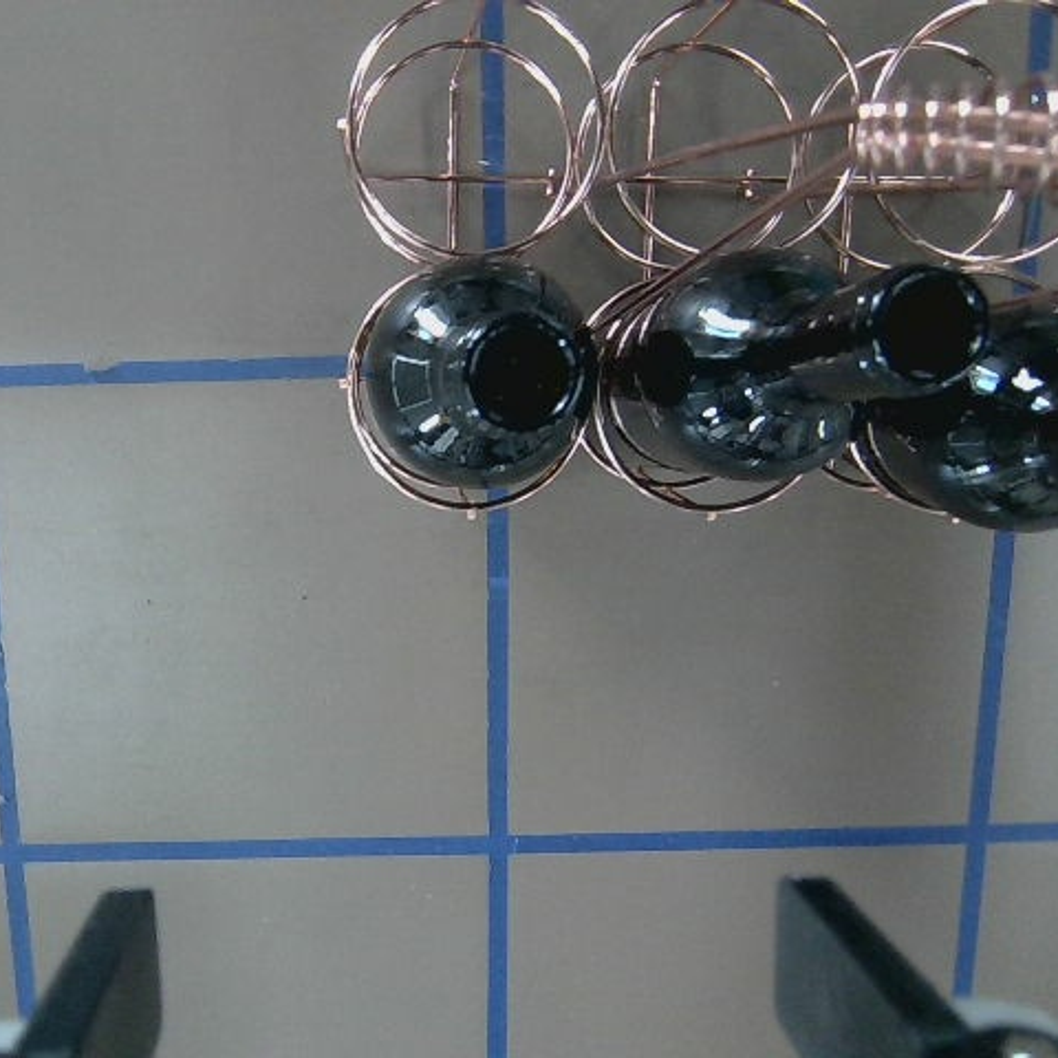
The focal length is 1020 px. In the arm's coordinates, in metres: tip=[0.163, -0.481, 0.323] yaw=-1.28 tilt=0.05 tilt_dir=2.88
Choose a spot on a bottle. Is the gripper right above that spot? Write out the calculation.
Bottle: at (479, 375)
Going straight down, the gripper lands at: (427, 561)
Gap right in the image ≈ 0.008 m
Gap up in the image ≈ 0.083 m
Image right, in the arm's axes = (cos(yaw), sin(yaw)) = (cos(-1.28), sin(-1.28)) = (0.287, -0.958)
Image up, in the arm's axes = (-sin(yaw), cos(yaw)) = (0.958, 0.287)
Move = gap right × image right + gap up × image up = 0.008 × (0.287, -0.958) + 0.083 × (0.958, 0.287) = (0.082, 0.016) m
Target = tip + move = (0.163, -0.481) + (0.082, 0.016) = (0.245, -0.465) m
Length of the move = √(0.082² + 0.016²) = 0.084 m
Lined up (within 0.02 m)? 0.084 ≥ 0.02, so no
